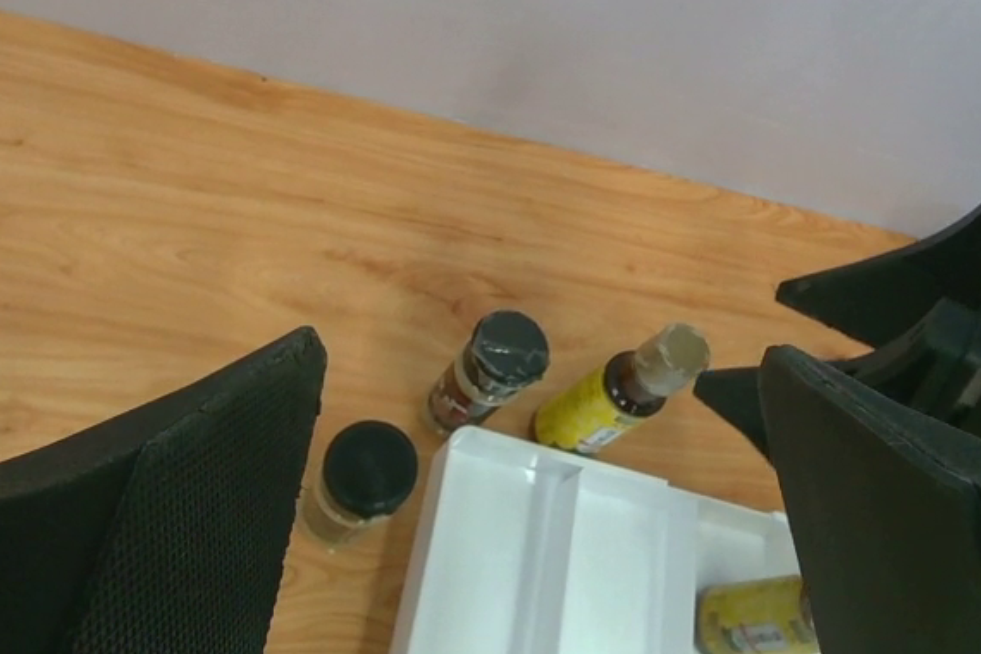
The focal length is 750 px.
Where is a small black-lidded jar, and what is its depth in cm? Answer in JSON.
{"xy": [501, 362], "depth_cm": 36.2}
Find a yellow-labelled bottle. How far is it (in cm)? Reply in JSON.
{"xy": [618, 396], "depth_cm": 37.9}
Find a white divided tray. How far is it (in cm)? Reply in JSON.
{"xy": [568, 551], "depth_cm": 42.7}
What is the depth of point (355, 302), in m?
0.462
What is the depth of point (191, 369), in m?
0.406
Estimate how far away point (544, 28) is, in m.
0.487
